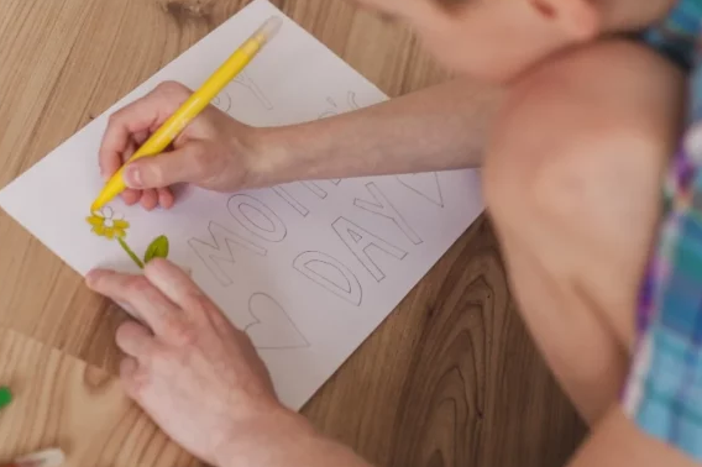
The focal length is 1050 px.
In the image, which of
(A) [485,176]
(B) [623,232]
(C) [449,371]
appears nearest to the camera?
(B) [623,232]

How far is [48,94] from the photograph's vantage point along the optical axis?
2.28ft

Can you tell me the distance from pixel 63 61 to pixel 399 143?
0.24 m

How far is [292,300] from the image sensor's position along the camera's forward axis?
67 cm

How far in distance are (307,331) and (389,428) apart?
0.25 ft

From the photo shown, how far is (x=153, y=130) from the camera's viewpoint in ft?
2.25

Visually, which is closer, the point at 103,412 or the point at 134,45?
the point at 103,412

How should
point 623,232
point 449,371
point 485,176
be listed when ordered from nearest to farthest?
point 623,232
point 485,176
point 449,371

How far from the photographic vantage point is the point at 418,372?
67 centimetres

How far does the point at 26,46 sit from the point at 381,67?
263mm

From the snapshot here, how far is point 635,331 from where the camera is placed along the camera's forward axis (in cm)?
49

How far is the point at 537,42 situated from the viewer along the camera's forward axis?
52 cm

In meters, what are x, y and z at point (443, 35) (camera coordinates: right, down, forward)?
(0.05, -0.10, 0.52)

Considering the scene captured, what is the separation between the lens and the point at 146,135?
69cm

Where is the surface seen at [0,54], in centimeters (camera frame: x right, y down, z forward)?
(-24, -12, 70)

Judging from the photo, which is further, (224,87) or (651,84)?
(224,87)

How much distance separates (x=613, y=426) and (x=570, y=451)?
0.20 m

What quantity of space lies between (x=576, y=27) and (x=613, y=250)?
0.10m

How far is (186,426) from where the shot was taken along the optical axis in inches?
23.6

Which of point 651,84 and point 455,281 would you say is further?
point 455,281

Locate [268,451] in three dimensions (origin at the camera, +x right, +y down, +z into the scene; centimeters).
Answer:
(-5, 12, 59)

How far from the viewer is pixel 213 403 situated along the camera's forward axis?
599mm

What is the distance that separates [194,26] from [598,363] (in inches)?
14.8
